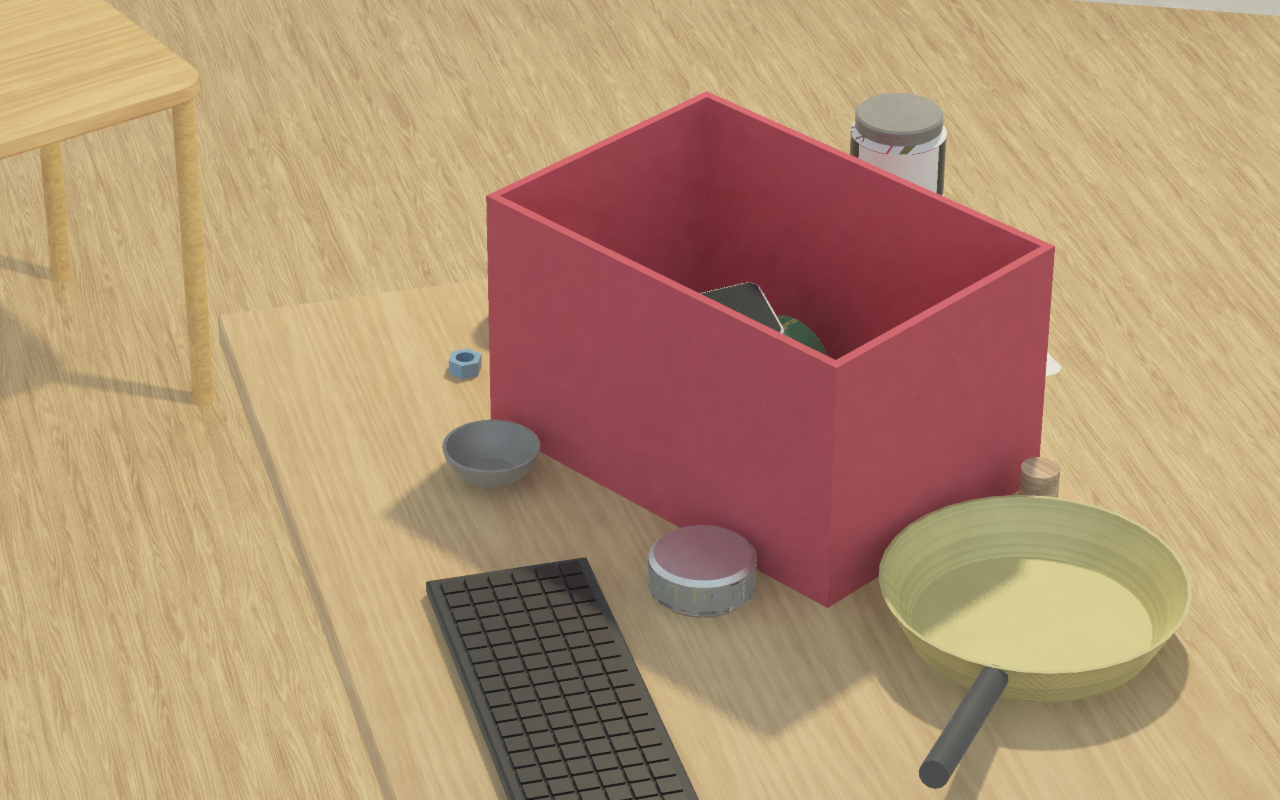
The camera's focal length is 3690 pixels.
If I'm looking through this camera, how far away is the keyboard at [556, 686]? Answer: ~2.77 metres.
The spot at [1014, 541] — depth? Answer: ~2.94 metres.
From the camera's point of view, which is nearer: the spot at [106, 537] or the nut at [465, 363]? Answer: The nut at [465, 363].
